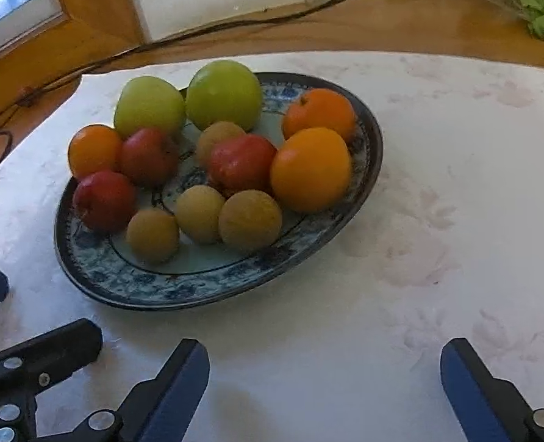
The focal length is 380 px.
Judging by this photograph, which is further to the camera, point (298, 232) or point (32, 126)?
point (32, 126)

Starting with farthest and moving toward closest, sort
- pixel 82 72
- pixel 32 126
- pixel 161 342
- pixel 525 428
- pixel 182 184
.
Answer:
1. pixel 82 72
2. pixel 32 126
3. pixel 182 184
4. pixel 161 342
5. pixel 525 428

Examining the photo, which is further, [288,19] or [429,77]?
[288,19]

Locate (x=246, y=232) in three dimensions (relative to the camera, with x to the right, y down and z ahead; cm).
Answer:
(-1.0, 0.4, 14.2)

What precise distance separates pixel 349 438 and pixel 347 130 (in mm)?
132

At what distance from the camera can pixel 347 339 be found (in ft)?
0.41

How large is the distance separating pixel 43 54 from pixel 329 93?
47.3 centimetres

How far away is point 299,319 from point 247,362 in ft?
0.08

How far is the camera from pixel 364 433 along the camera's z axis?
4.03 inches

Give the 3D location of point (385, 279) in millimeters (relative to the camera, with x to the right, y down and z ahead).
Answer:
(44, 22, 140)

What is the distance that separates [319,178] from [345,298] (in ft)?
0.15

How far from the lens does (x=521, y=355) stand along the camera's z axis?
0.340ft

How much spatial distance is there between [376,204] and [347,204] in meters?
0.03

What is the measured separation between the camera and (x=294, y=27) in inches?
15.00

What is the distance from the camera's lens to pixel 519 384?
9.7cm

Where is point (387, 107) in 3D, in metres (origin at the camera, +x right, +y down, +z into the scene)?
(0.071, -0.072, 0.221)

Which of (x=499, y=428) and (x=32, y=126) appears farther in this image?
(x=32, y=126)

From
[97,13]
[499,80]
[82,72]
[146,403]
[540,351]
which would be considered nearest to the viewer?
[146,403]

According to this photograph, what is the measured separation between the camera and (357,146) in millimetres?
176

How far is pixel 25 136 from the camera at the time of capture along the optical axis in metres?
0.36

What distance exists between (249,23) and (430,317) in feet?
1.30

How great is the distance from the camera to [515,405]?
6.6 cm

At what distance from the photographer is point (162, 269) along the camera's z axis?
16.0cm
